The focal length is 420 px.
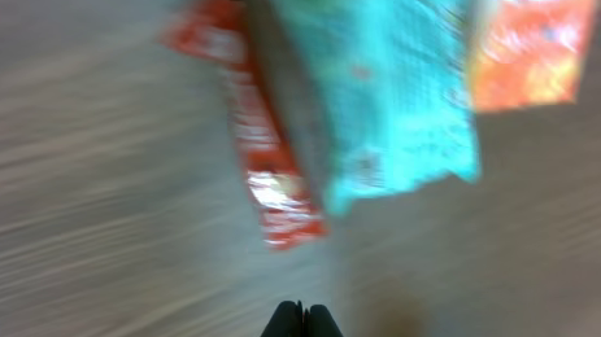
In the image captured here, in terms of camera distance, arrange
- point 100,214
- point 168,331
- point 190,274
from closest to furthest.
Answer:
point 100,214, point 190,274, point 168,331

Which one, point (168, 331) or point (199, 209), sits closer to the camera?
point (199, 209)

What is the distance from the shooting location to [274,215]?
21.3cm

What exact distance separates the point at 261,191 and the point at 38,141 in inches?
4.35

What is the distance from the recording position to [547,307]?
0.317m

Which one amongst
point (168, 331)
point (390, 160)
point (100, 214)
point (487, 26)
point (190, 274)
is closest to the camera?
point (487, 26)

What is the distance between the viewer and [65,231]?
0.232m

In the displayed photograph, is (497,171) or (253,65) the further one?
(497,171)

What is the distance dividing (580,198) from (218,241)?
0.751 ft

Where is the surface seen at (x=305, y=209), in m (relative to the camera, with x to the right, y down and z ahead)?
(0.003, 0.021, 0.216)

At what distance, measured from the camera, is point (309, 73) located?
0.663ft

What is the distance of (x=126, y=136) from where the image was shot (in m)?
0.208

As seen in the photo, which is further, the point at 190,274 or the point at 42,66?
the point at 190,274

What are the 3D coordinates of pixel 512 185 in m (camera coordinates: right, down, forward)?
(0.128, 0.011, 0.252)

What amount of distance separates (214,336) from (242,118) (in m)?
0.172

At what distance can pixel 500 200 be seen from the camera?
0.843ft

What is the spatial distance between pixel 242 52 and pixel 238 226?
0.104m

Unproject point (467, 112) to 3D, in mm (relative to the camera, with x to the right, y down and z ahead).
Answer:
(79, -26, 197)

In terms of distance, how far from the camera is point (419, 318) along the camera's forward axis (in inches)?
12.01

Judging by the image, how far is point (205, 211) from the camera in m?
0.236

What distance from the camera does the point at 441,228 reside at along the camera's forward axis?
10.35 inches

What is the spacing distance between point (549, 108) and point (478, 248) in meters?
0.100

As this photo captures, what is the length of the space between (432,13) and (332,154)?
8.8cm
